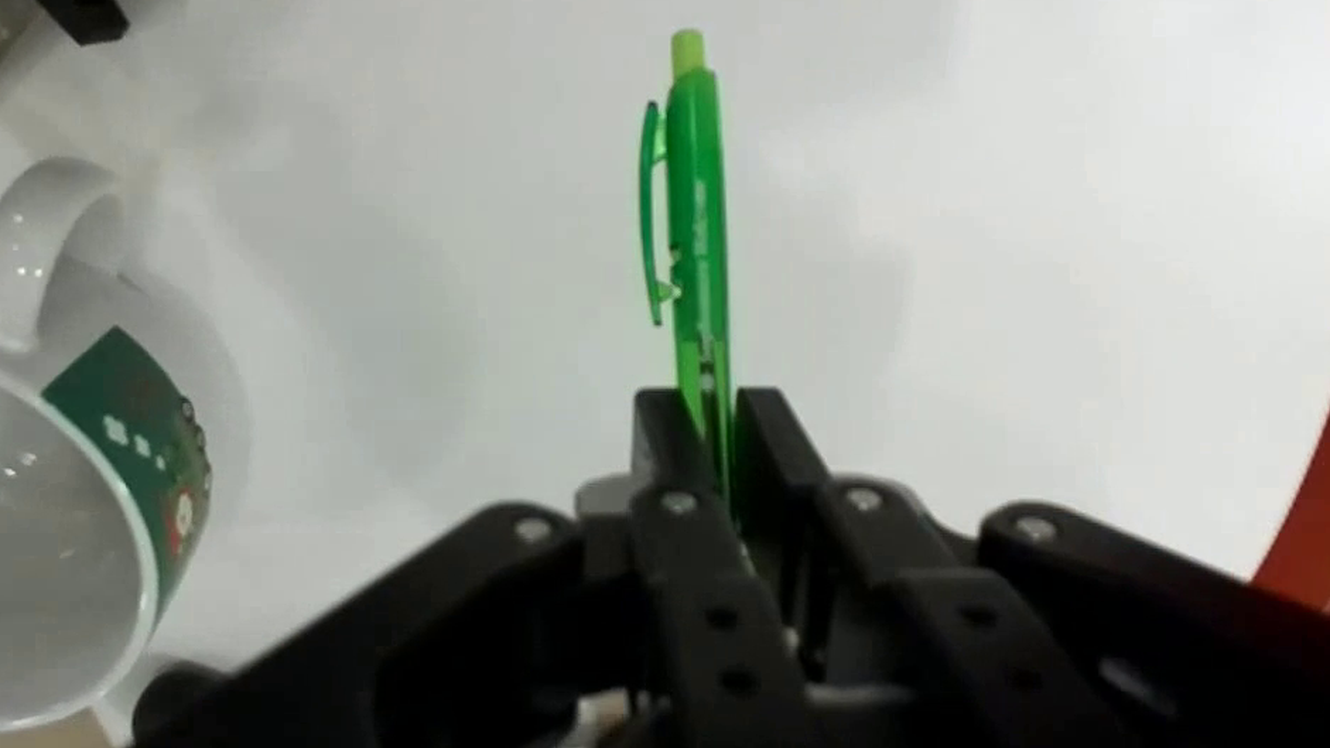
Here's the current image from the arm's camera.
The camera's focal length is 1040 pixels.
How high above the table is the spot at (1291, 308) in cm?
0.0
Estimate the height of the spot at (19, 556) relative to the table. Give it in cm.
3.5
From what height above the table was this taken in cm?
28.7
